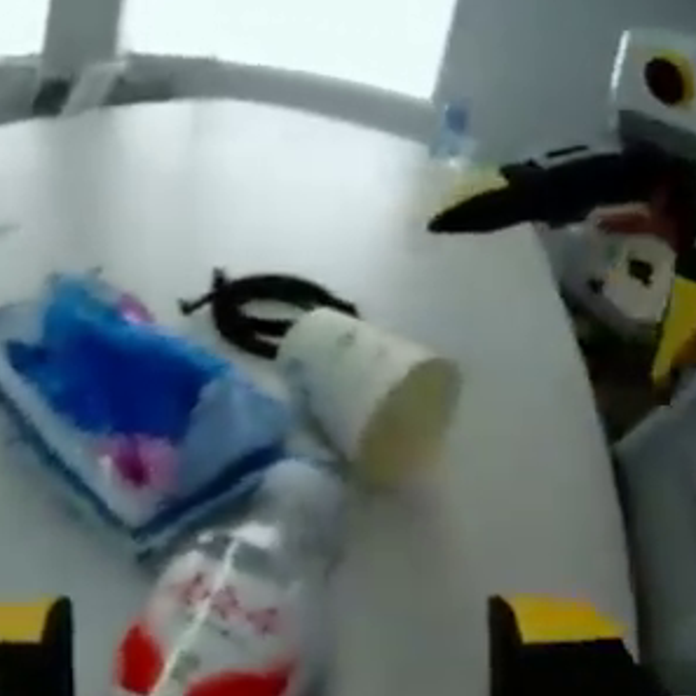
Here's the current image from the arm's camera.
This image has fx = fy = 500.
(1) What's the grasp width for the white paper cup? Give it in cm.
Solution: 5.9
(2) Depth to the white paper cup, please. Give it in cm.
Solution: 21.0
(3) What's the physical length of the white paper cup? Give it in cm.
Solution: 9.4
